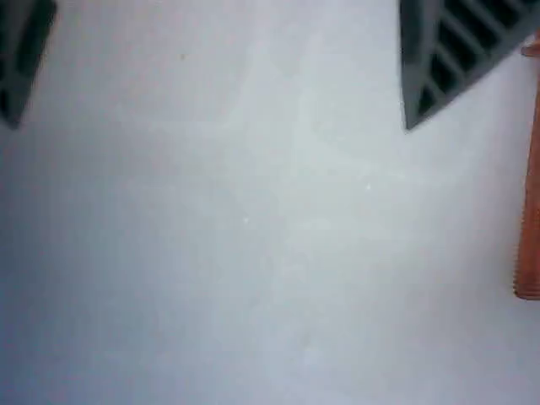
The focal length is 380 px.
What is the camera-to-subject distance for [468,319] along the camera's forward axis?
0.235 m

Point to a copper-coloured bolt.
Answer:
[530,168]
